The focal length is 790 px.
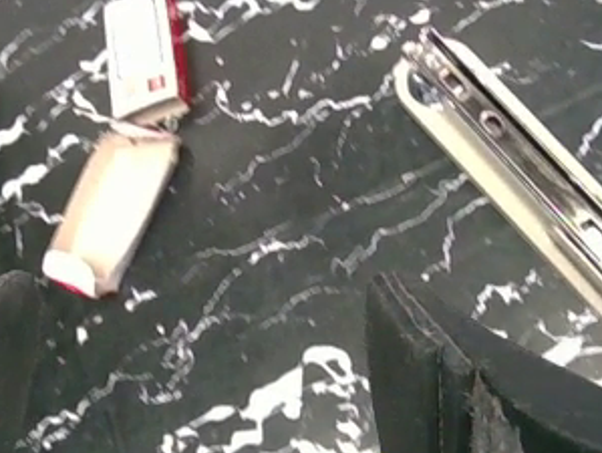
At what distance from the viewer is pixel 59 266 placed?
0.37 metres

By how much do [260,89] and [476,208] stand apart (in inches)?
4.75

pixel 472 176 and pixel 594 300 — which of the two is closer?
pixel 594 300

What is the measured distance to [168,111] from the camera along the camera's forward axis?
0.39 meters

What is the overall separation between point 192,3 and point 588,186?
0.23 metres

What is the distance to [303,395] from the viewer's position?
0.33m

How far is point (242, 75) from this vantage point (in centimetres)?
38.9

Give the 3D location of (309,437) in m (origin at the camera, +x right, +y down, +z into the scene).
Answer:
(0.003, 0.085, 0.326)

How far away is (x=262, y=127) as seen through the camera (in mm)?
376

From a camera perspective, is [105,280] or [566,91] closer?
[566,91]

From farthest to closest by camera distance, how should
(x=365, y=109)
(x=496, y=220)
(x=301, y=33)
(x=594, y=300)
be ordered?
(x=301, y=33)
(x=365, y=109)
(x=496, y=220)
(x=594, y=300)

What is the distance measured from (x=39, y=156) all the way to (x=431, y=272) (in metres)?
0.22

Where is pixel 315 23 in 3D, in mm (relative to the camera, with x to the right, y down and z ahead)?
(6, -99, 384)

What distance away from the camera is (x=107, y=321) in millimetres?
373

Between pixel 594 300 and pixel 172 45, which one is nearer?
pixel 594 300

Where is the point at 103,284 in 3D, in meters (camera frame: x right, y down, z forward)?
(-0.092, 0.027, 0.366)

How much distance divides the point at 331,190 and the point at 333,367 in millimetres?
78

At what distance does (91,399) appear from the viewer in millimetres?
364

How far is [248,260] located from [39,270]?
11.6cm

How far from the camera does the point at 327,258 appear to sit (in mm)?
346

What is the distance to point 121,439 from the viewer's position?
0.35 metres

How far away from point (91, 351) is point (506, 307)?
0.19 m

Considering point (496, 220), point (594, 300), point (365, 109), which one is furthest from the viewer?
point (365, 109)
